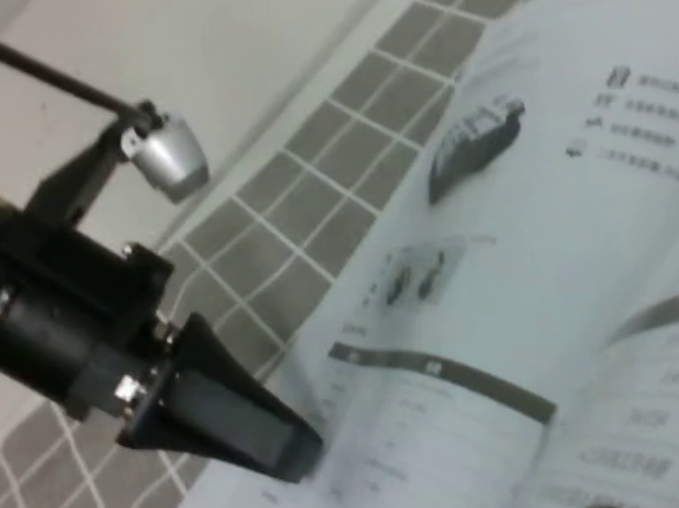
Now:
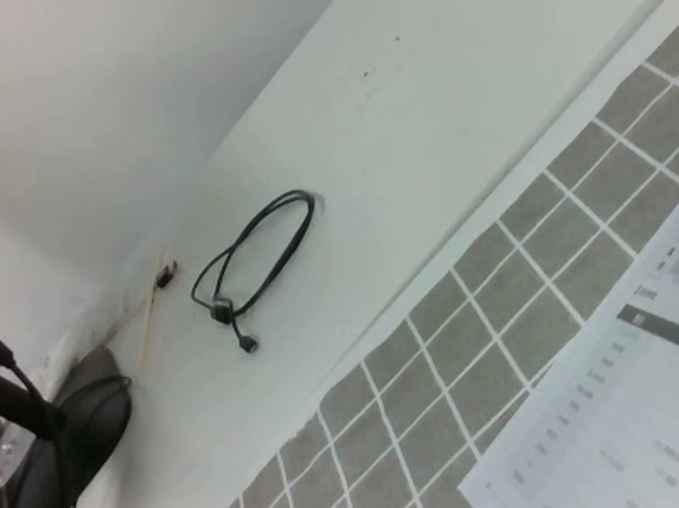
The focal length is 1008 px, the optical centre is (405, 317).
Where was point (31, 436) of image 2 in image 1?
out of view
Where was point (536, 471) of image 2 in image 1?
[239, 490]
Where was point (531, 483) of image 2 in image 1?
[234, 502]
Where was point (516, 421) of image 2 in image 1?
hidden
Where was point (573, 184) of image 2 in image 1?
[264, 209]
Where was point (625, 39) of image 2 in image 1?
[309, 76]
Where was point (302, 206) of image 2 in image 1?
out of view
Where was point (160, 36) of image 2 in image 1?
out of view
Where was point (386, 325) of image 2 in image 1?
hidden
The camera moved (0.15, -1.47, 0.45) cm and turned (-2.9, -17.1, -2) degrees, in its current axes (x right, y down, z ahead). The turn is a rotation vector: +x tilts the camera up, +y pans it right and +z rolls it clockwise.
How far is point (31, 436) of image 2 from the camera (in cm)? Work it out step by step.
Match in image 1: out of view, so can't triangulate
Depth ≈ 97.8 cm
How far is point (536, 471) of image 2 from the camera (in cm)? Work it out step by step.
Match in image 1: (239, 490)
Lens distortion: small
Without the rotation = (239, 490) rotated by (2.9, 17.1, 2) degrees = (537, 436)
Shift in y = 436 − 471 = -35 px
Pixels from centre = 436 − 317 = 119 px
Depth = (focal length × move down − pixels from centre × move ahead) ÷ shift = (1008 × (-1.47) − 119 × 0.45) ÷ (-35) = (-1481.76 − 53.55) ÷ (-35) = -1535.31 ÷ (-35) = 43.9 cm
